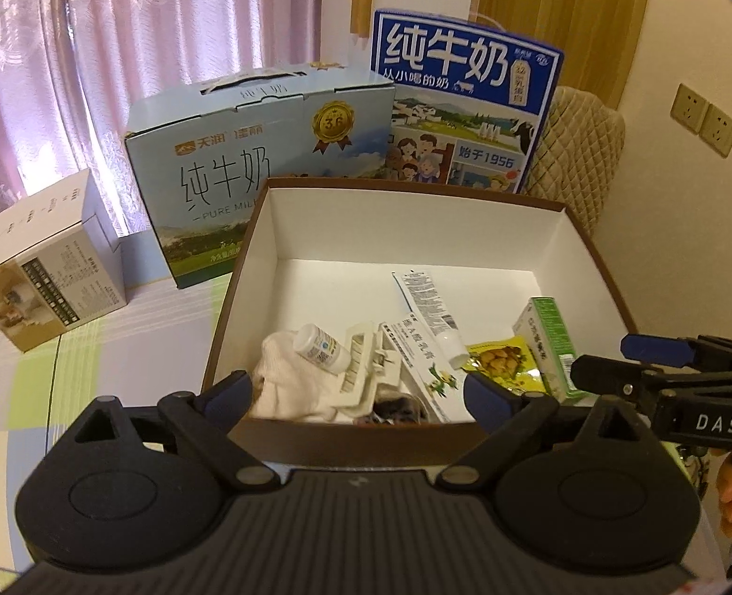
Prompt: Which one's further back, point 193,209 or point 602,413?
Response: Point 193,209

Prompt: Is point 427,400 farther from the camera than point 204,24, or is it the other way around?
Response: Point 204,24

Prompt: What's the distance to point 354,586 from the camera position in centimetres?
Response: About 3.6 centimetres

